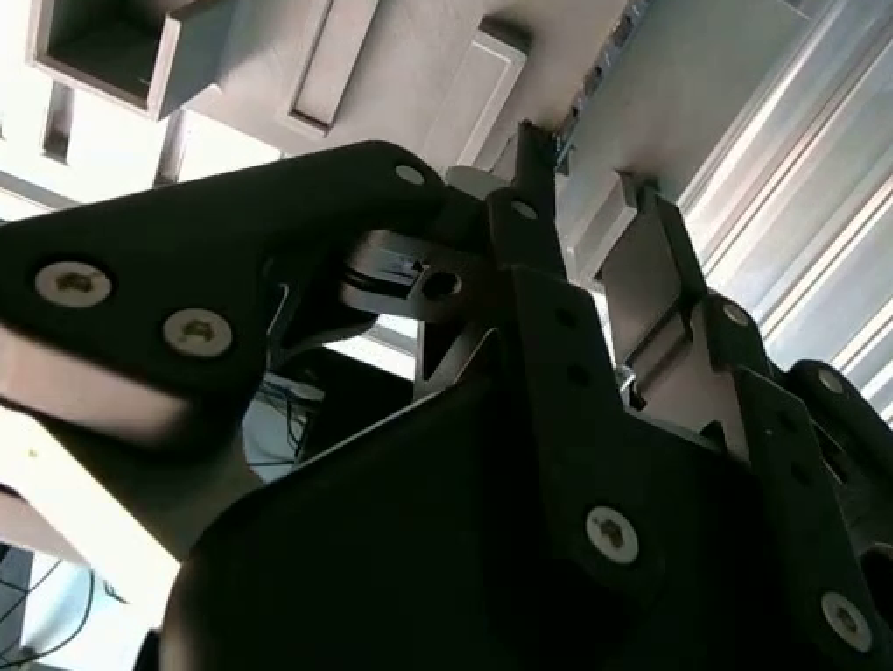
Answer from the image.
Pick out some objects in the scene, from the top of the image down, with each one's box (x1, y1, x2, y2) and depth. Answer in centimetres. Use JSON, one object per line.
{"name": "gray rectangular metal block", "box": [438, 19, 529, 165], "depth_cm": 21.9}
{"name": "gray rectangular metal block", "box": [567, 172, 637, 286], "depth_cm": 24.3}

